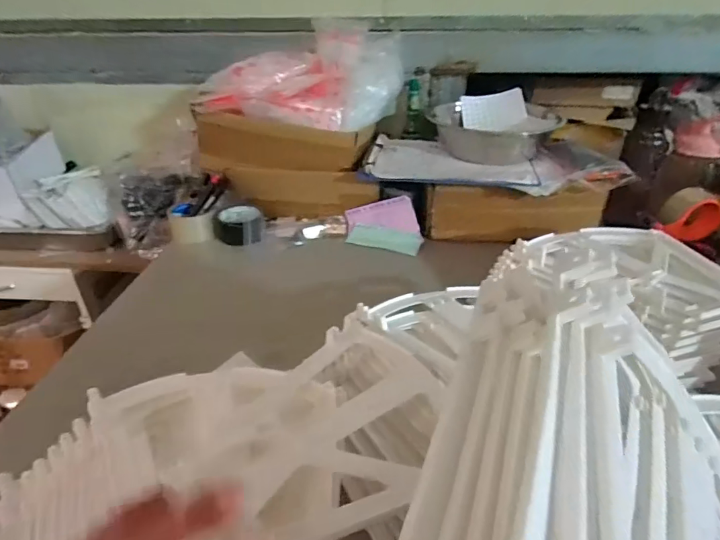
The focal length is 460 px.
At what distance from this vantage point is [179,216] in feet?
2.778

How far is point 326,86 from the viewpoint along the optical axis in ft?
2.899

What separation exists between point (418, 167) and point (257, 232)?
1.011 ft

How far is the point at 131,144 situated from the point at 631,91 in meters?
1.205

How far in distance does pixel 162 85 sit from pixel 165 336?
746 mm

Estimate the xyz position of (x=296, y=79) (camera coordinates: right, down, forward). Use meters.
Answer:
(-0.118, -0.354, 0.850)

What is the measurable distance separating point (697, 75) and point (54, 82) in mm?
1457

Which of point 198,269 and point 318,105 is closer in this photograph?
point 198,269

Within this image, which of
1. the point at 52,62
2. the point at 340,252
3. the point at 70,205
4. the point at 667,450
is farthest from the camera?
the point at 52,62

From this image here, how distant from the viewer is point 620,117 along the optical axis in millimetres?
1200

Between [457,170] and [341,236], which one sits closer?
[457,170]

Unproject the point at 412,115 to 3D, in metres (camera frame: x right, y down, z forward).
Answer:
(0.115, -0.342, 1.010)

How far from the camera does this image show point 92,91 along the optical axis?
1079mm

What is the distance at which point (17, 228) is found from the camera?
36.57 inches

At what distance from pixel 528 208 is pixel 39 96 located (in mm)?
1107

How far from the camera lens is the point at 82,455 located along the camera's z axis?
0.398 meters

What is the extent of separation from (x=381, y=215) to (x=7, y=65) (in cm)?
92.2

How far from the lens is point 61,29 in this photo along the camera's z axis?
40.75 inches

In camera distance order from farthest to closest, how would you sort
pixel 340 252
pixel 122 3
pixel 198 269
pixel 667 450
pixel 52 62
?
pixel 122 3 → pixel 52 62 → pixel 340 252 → pixel 198 269 → pixel 667 450

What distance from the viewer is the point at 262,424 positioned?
37.4cm

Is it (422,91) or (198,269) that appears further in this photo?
(422,91)

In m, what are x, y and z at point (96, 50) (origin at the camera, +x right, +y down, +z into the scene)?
(-0.606, -0.504, 1.051)

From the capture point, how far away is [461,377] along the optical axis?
0.872 feet
